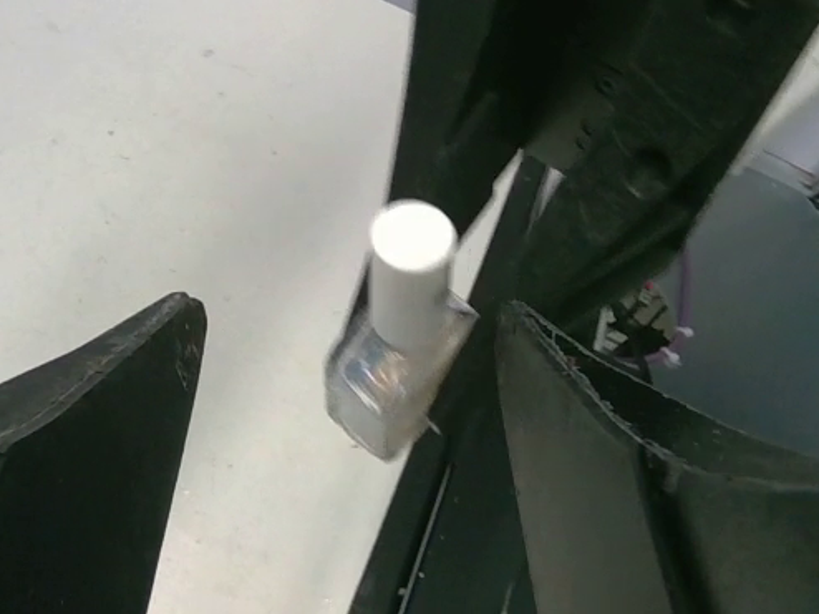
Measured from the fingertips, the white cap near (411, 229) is 27 mm away.
